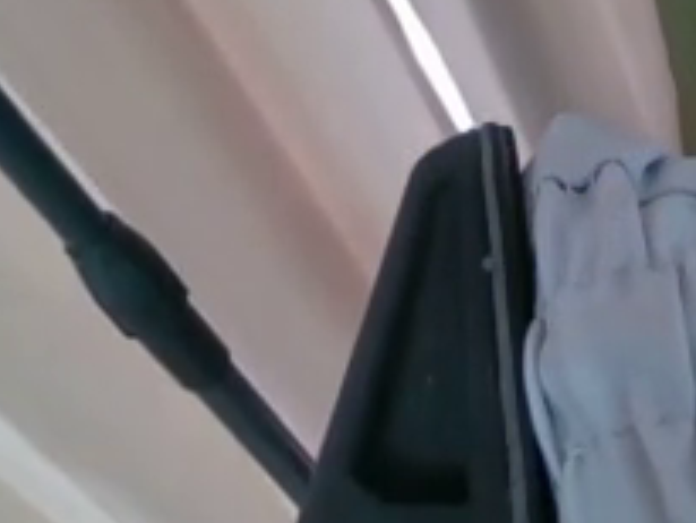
| the spot at (130, 49) camera distance (mm) | 623 |
| the spot at (110, 239) camera distance (mm) | 441 |
| the spot at (89, 500) camera distance (mm) | 907 |
| the spot at (110, 242) camera distance (mm) | 441 |
| the spot at (32, 161) camera distance (mm) | 408 |
